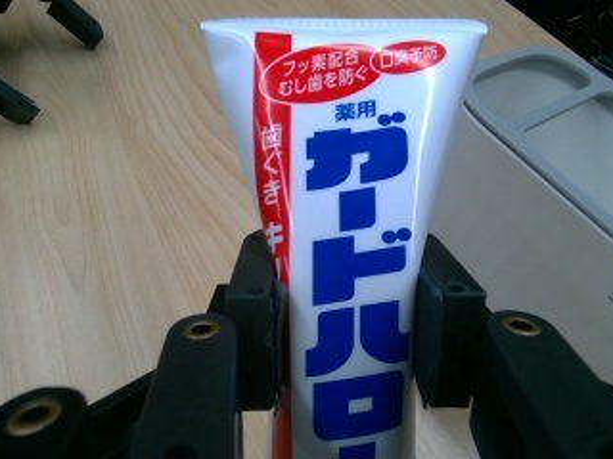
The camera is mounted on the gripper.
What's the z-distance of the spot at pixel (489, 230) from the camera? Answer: About 18.7 cm
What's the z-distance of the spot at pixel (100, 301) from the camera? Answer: About 22.8 cm
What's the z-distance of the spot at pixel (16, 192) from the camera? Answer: About 26.2 cm
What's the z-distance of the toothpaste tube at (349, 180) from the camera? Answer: About 7.5 cm
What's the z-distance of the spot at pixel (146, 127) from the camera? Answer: About 30.2 cm
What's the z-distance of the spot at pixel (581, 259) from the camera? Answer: About 15.3 cm
